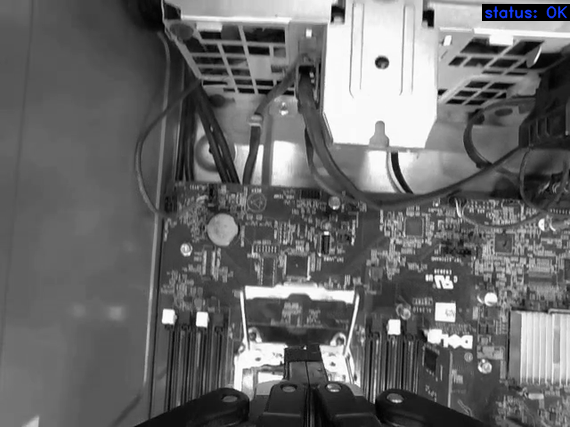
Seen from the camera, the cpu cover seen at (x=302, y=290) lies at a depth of 22.7 centimeters.
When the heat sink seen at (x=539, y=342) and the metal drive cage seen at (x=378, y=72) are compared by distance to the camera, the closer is the metal drive cage.
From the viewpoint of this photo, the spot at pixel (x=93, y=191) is 15.3 centimeters away.
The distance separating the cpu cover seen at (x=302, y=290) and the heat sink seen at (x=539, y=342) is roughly 14.7 centimeters.
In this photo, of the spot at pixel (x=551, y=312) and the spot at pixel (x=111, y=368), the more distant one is the spot at pixel (x=551, y=312).
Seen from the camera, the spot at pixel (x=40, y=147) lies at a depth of 11.8 centimeters.
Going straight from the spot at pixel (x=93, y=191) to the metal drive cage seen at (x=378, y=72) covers 13.3 centimeters.
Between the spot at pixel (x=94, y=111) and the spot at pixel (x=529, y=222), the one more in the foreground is the spot at pixel (x=94, y=111).
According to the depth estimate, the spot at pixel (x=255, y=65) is 19.7 centimeters from the camera.
